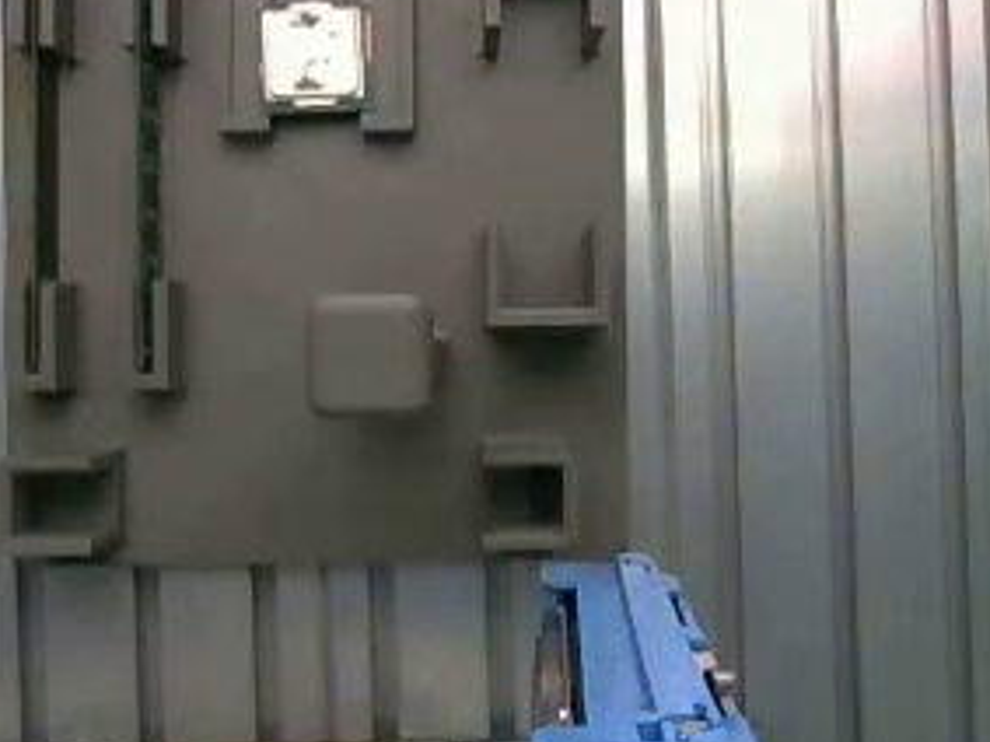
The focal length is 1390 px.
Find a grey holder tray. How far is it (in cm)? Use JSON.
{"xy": [316, 148], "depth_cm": 46.0}
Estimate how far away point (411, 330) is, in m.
0.329
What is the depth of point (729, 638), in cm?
47.1
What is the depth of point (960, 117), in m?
0.479
